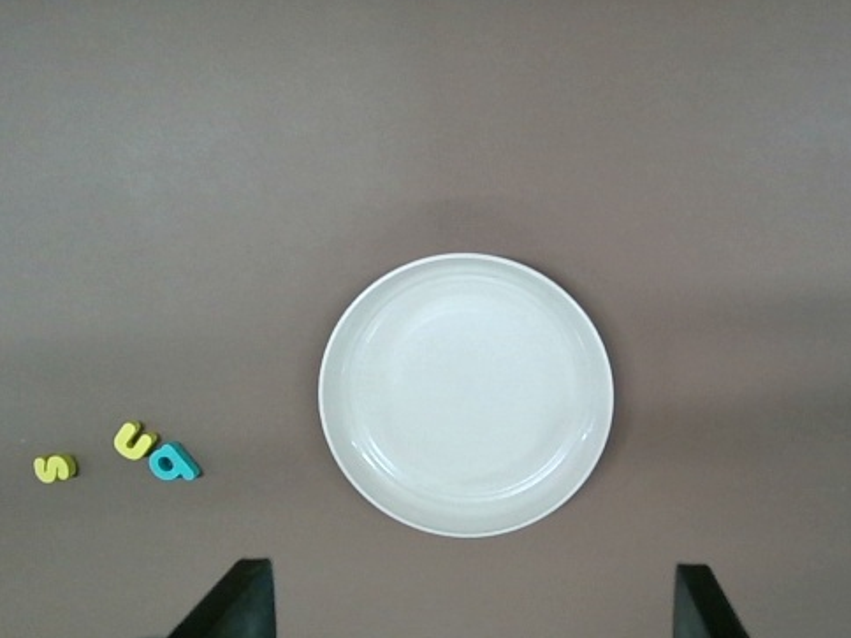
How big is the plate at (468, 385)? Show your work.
True span: about 19.9 cm
Opposite edges: (319, 395), (612, 395)
Span in pixels = 612 - 319 = 293 px
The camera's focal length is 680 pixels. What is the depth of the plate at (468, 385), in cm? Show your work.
Distance from the camera = focal length * true span / span in pixels = 680 * 19.9 / 293 = 46.2 cm
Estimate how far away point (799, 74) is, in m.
0.444
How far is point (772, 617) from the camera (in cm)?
51.1
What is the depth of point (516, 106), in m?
0.450
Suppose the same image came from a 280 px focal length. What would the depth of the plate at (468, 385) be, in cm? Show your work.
Distance from the camera = focal length * true span / span in pixels = 280 * 19.9 / 293 = 19.0 cm
